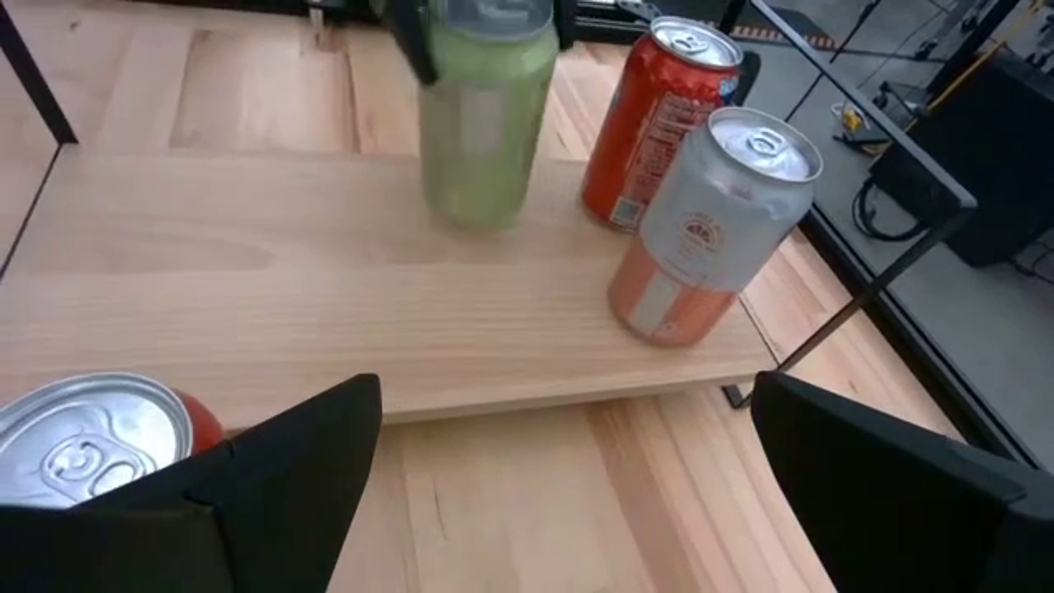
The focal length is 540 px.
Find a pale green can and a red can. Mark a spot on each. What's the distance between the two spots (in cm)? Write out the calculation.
Pale green can: at (496, 46), depth: about 23.1 cm
Red can: at (679, 81), depth: about 28.9 cm
Offset across the image: about 9.7 cm
Depth offset = 28.9 - 23.1 = 5.8 cm
Straight-line distance = sqrt(offset across the image^2 + depth offset^2) = sqrt(9.7^2 + 5.8^2) = 11.3 cm
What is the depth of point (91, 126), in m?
0.39
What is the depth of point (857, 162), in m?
2.36
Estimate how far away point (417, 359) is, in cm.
27.9
